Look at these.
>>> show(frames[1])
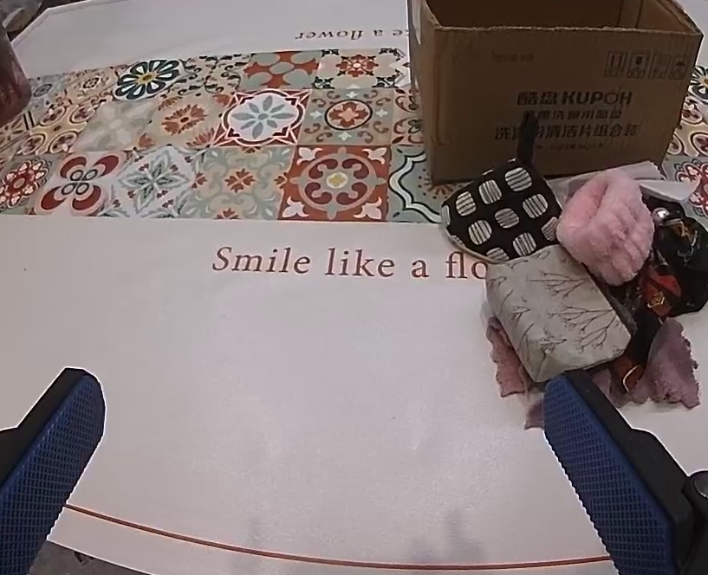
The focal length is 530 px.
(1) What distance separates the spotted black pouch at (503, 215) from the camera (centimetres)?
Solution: 38.5
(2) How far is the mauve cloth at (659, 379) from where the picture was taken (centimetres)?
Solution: 32.4
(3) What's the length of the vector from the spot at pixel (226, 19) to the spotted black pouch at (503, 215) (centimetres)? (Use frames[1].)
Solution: 56.2
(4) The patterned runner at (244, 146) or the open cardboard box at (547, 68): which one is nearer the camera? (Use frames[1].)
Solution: open cardboard box
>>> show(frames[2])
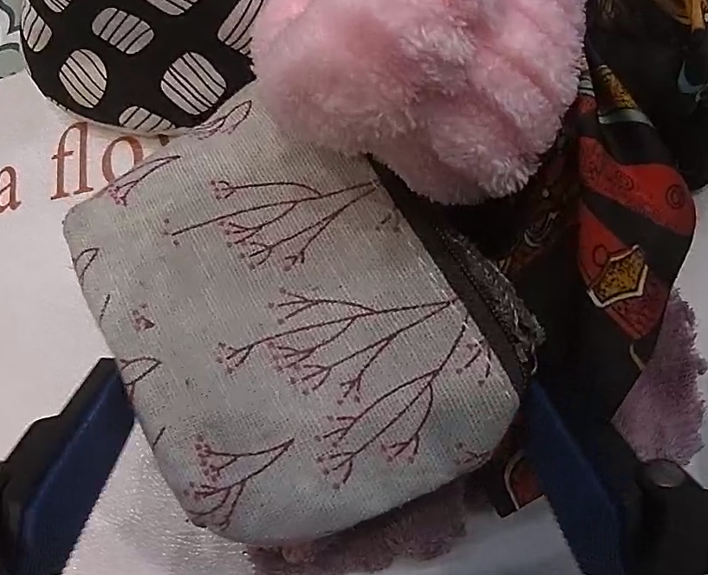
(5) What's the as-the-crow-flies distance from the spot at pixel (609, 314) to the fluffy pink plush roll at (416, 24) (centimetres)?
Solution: 6.1
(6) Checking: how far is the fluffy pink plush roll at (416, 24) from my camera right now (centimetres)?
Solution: 7.1
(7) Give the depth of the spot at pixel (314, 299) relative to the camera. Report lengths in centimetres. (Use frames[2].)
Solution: 11.0
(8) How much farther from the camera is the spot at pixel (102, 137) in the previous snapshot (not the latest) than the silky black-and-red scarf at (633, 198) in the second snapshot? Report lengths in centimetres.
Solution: 46.4
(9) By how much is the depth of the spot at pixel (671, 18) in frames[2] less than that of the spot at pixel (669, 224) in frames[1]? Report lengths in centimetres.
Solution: 25.6
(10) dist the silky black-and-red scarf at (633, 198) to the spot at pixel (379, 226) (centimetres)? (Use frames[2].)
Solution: 5.2
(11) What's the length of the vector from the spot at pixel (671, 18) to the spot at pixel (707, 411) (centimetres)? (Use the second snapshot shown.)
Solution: 11.6
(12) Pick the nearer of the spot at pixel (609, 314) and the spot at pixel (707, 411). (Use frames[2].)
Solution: spot at pixel (609, 314)
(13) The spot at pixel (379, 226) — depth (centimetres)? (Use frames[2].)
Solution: 11.1
